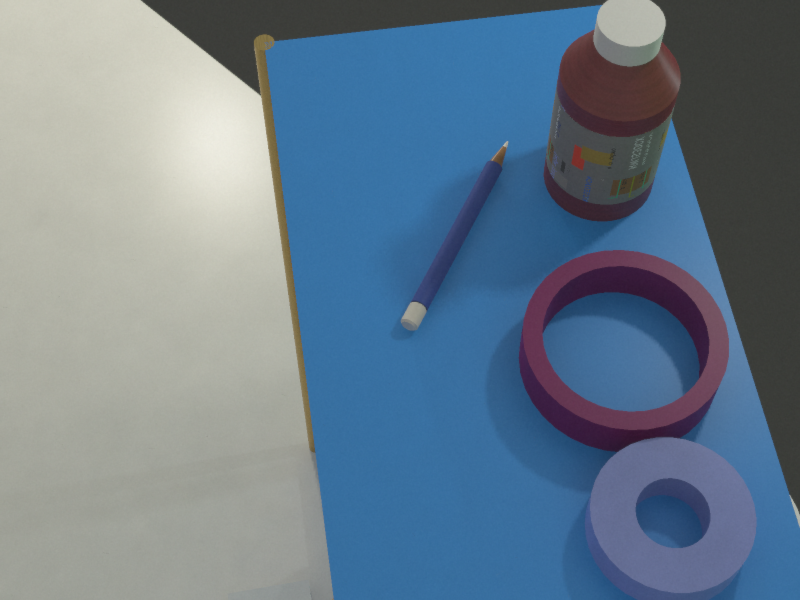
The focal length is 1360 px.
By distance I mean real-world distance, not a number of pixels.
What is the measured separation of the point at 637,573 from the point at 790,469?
151.9 cm

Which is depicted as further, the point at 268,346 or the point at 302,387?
the point at 268,346

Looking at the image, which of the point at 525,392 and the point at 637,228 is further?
the point at 637,228

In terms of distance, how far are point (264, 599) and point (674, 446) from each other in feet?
1.927

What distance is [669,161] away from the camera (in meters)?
0.701

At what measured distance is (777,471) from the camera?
61.3 centimetres

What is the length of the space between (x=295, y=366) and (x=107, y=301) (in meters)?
0.191

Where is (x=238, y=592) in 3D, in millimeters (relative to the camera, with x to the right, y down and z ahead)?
(-132, 239, 1111)

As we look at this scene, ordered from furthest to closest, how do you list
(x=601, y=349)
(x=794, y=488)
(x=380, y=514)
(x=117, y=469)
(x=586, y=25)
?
(x=794, y=488) → (x=117, y=469) → (x=586, y=25) → (x=601, y=349) → (x=380, y=514)

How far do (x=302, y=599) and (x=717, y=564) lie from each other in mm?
593

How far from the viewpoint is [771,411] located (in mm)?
2053

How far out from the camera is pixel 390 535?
0.597 meters

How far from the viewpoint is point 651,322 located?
0.652 metres

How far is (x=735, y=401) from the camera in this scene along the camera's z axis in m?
0.631

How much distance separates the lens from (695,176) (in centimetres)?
227.6

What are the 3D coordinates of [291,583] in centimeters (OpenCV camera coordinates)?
(-8.9, 23.2, 111.5)

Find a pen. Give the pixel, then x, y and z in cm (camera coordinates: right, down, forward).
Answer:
[453,242], at (2.6, -2.8, 66.5)

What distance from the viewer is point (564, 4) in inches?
97.32
